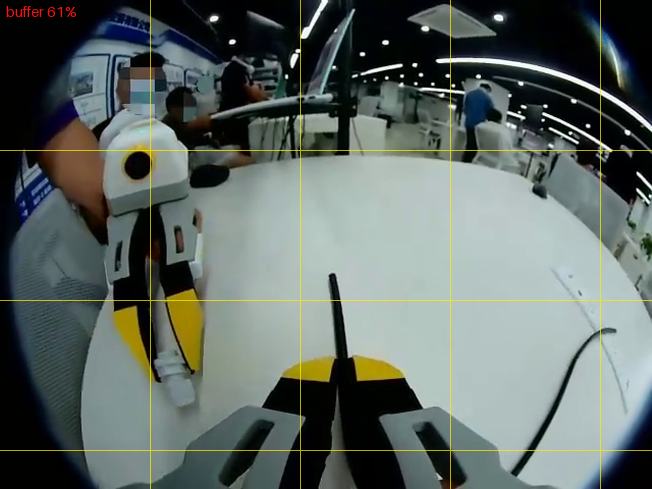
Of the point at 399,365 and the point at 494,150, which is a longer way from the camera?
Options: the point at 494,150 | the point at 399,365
the point at 494,150

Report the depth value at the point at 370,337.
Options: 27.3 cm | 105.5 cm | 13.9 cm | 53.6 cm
13.9 cm

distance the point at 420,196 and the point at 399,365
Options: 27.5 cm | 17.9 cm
27.5 cm

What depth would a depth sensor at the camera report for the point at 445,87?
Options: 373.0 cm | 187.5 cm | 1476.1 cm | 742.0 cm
373.0 cm

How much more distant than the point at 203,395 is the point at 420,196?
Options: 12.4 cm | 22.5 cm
22.5 cm

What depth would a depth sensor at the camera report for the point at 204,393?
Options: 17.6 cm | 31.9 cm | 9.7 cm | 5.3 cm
9.7 cm

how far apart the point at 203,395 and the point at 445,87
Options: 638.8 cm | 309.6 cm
638.8 cm

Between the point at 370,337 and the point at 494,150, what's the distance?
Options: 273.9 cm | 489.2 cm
273.9 cm

